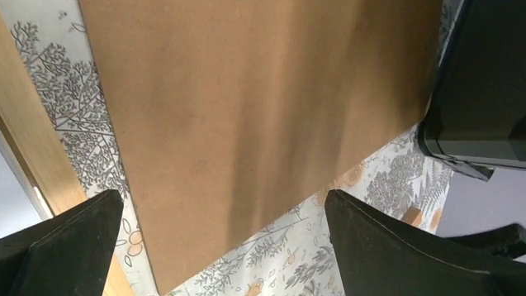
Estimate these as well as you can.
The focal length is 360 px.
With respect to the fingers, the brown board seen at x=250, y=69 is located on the right.
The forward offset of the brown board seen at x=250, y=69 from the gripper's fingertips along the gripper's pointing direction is 4.0 inches.
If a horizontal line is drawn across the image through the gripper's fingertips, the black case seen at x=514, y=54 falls above it.
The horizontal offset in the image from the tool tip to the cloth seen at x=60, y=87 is 2.9 inches left.
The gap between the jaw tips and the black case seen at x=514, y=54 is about 11.6 inches.
